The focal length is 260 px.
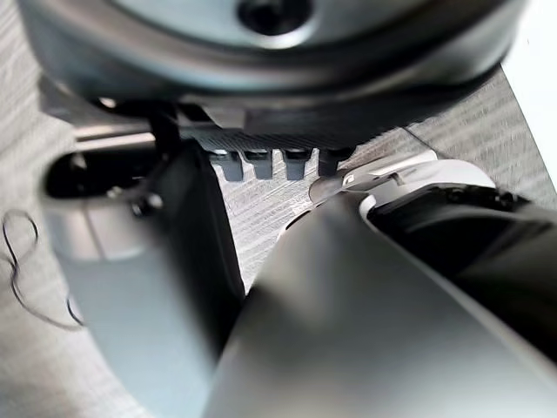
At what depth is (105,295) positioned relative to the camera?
0.048m

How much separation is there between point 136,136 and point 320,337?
59 mm

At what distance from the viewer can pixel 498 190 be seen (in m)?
0.078

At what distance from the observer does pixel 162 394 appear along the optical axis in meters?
0.062

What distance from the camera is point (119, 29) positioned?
0.037m

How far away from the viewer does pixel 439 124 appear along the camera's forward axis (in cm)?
59.1

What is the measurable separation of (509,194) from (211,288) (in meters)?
0.083

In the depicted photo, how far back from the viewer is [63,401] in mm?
842

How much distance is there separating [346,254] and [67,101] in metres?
0.070

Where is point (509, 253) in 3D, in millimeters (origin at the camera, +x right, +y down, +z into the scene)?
(57, 10, 67)

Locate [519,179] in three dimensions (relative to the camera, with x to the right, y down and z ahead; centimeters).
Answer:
(53.2, -7.8, 59.4)

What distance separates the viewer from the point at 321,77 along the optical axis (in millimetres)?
45

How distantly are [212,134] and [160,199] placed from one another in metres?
0.026

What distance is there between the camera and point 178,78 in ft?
0.143

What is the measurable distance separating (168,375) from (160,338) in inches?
0.48

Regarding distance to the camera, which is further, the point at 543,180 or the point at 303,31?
the point at 543,180

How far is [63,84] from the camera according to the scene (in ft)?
0.152

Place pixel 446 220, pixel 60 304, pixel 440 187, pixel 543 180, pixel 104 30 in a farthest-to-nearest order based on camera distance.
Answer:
1. pixel 60 304
2. pixel 543 180
3. pixel 440 187
4. pixel 446 220
5. pixel 104 30

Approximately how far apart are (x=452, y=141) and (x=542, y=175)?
20.6cm

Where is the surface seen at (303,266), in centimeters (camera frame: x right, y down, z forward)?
(0.6, 1.6, 8.0)

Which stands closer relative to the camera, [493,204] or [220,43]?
[220,43]

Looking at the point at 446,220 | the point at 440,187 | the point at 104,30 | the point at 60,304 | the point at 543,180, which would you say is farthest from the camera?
the point at 60,304

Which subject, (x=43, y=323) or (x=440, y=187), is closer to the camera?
(x=440, y=187)
